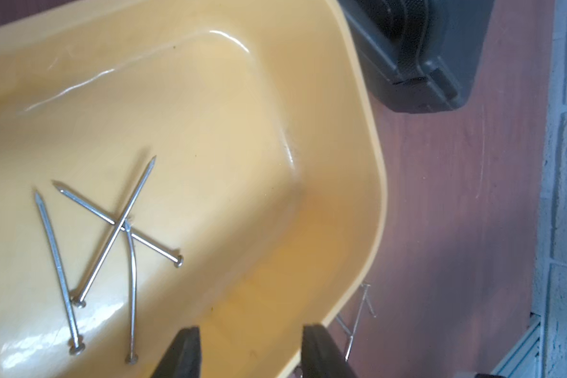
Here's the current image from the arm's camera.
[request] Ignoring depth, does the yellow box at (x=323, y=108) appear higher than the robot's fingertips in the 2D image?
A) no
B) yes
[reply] B)
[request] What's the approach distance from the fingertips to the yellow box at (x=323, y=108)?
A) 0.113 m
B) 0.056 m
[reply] A)
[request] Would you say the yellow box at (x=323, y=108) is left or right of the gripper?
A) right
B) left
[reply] A)
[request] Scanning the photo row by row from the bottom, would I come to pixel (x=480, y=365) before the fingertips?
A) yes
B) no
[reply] A)
